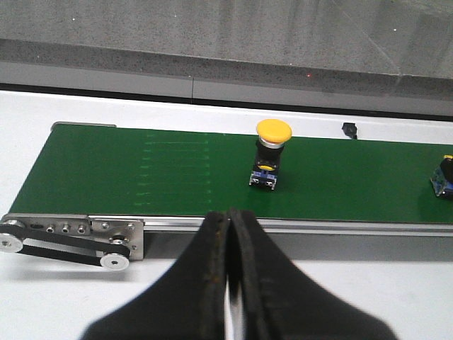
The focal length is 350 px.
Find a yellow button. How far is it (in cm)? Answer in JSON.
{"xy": [276, 131], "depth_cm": 35.1}
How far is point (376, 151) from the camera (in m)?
0.477
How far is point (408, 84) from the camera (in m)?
0.639
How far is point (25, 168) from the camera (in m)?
0.478
